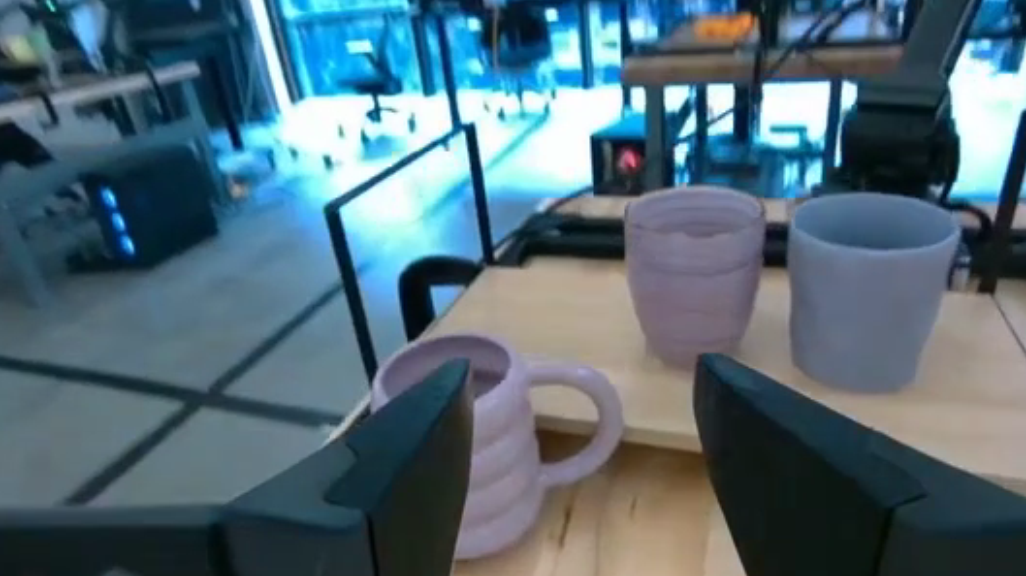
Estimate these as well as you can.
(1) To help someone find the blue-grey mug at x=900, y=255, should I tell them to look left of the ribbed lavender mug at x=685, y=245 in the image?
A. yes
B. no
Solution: B
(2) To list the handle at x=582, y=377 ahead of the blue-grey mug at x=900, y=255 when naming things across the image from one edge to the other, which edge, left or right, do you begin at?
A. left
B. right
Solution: A
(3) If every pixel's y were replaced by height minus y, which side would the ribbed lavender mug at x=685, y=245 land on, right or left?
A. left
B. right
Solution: B
